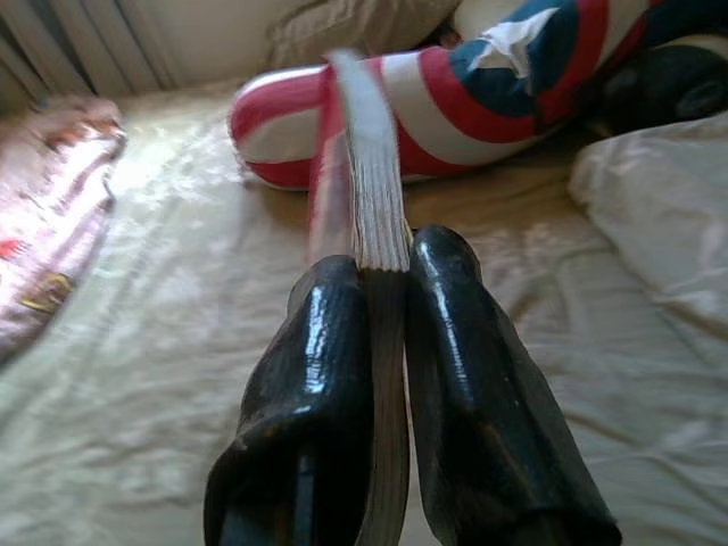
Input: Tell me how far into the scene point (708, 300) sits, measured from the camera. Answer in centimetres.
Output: 46.8 cm
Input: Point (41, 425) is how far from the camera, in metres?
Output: 0.547 m
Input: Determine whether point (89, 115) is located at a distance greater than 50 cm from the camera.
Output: Yes
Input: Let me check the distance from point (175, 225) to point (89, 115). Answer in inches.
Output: 23.4 in
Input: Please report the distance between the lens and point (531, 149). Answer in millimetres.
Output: 825 mm
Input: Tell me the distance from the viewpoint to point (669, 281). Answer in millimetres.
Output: 511 mm
